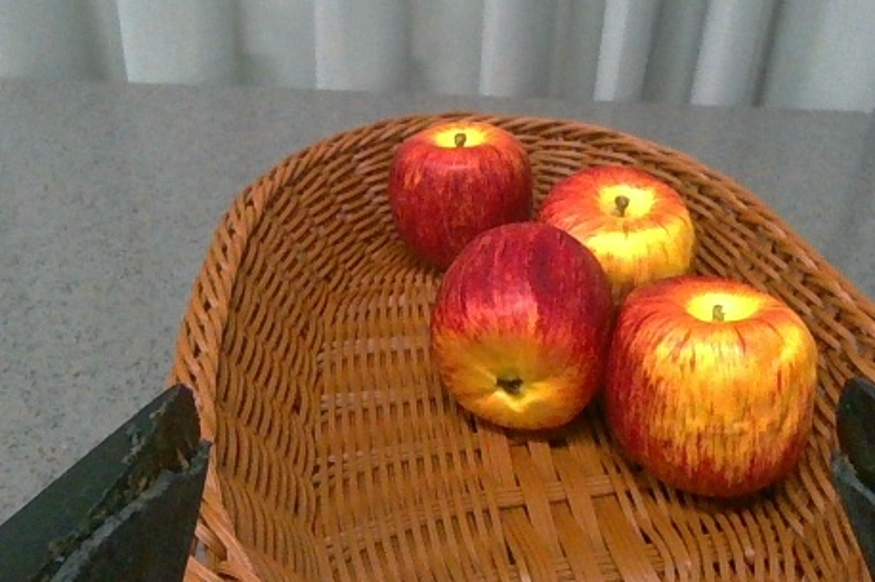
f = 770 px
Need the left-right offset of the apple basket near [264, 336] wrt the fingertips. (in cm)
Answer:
Left by 7 centimetres
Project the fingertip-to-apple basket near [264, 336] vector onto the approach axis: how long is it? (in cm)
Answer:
16 centimetres
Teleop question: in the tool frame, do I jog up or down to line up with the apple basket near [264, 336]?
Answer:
Down
